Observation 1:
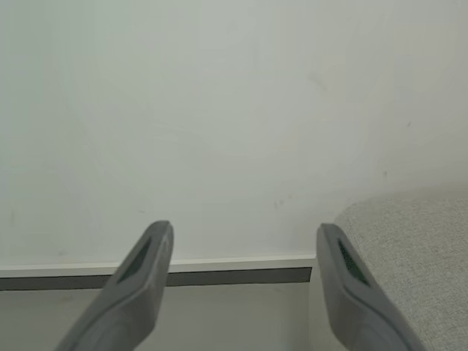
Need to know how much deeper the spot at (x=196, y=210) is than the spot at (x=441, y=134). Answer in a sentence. Relative to the spot at (x=441, y=134), the spot at (x=196, y=210) is further back by 0.097 meters.
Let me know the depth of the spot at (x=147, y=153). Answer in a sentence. The depth at the spot at (x=147, y=153) is 0.700 meters.
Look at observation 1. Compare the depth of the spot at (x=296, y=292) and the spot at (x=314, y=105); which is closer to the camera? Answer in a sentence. When the spot at (x=296, y=292) and the spot at (x=314, y=105) are compared by distance to the camera, the closer is the spot at (x=314, y=105).
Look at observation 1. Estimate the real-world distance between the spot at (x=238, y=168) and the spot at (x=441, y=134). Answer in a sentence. The segment joining the spot at (x=238, y=168) and the spot at (x=441, y=134) has a length of 0.374 meters.
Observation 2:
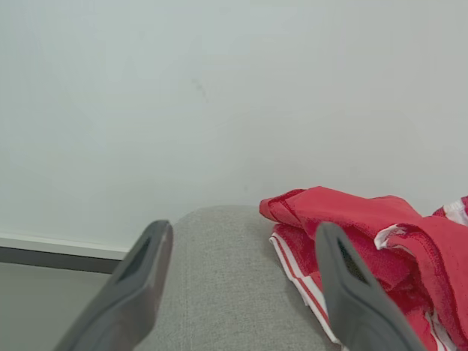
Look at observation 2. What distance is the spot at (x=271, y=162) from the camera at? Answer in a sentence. The spot at (x=271, y=162) sits 0.719 meters from the camera.
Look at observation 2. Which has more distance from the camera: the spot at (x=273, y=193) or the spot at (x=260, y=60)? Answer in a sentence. Between the spot at (x=260, y=60) and the spot at (x=273, y=193), the more distant from the lens is the spot at (x=273, y=193).
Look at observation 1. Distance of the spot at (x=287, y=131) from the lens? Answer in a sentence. The range from the camera to the spot at (x=287, y=131) is 0.663 meters.
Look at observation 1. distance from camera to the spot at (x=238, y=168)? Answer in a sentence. The spot at (x=238, y=168) is at a depth of 0.701 meters.
